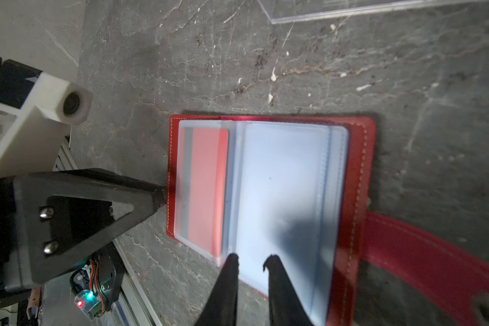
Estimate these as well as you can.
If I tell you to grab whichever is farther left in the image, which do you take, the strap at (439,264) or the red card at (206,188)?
The red card.
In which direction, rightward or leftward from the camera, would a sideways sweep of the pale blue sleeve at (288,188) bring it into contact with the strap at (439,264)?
Rightward.
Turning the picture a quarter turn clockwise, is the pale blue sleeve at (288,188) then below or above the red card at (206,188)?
Below.
